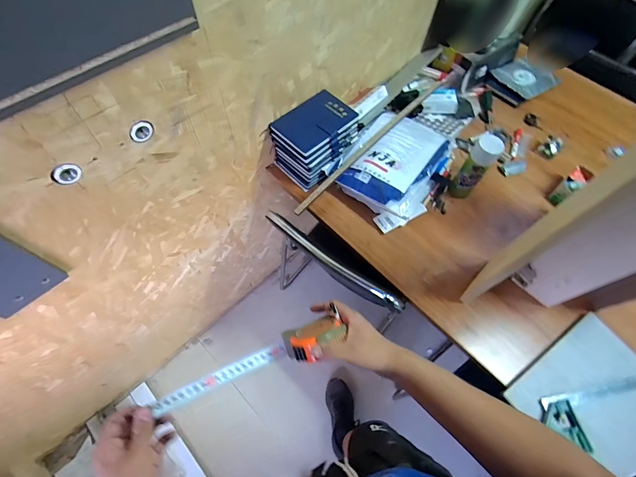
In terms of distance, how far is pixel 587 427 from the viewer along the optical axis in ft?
2.250

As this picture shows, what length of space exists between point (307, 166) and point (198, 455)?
1.118 m

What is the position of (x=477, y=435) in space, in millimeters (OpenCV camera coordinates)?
(193, 237, 398)

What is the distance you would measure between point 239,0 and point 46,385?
3.606 feet

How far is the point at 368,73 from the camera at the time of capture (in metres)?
1.048

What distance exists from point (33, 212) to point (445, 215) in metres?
0.932

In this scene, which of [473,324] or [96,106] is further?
[473,324]

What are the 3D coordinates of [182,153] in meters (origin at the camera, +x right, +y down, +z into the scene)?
(-0.301, -0.188, 0.733)

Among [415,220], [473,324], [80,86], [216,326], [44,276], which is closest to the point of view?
[80,86]

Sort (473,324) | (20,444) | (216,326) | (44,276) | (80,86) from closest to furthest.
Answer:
(80,86), (44,276), (473,324), (20,444), (216,326)

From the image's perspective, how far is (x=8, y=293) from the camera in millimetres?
634

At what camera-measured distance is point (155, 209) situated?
0.788 metres

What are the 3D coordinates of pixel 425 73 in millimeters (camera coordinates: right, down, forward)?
(373, -571, 1141)

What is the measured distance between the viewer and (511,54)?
1151 millimetres

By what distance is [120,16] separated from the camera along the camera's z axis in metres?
0.717

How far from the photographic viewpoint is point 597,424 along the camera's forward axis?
693 millimetres

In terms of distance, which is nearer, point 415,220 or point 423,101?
point 415,220

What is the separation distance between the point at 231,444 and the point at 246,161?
1.047 m

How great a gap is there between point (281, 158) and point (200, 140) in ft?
0.901

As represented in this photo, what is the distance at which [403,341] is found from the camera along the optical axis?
1493 millimetres

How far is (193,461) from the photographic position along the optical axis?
3.911ft

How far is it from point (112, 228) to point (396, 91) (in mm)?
960

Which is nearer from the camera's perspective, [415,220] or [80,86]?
[80,86]
